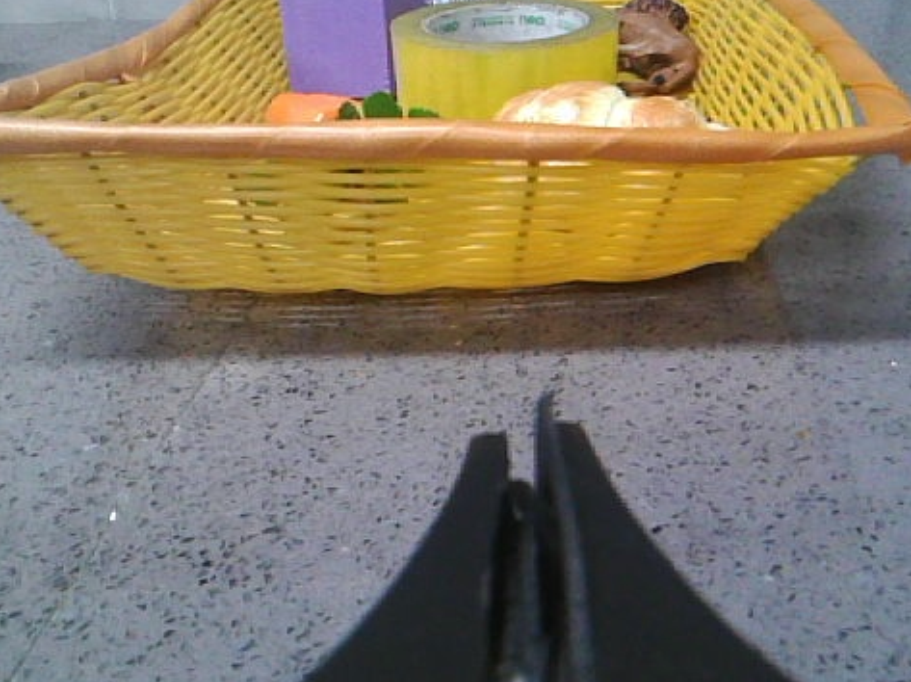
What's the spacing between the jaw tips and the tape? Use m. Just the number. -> 0.319
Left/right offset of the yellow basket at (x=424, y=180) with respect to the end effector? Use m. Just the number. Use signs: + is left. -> +0.029
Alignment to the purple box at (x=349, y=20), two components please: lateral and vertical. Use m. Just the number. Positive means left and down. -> (+0.091, -0.006)
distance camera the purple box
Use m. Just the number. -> 0.494
